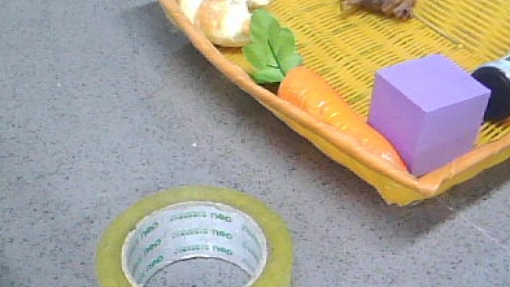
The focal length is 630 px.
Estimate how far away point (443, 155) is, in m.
0.470
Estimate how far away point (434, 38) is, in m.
0.634
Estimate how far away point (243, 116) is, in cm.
53.5
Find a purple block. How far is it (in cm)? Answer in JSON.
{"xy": [428, 104], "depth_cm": 43.4}
